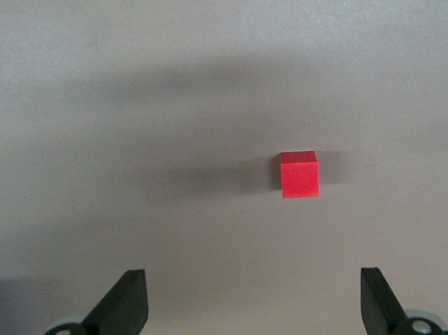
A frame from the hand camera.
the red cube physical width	35 mm
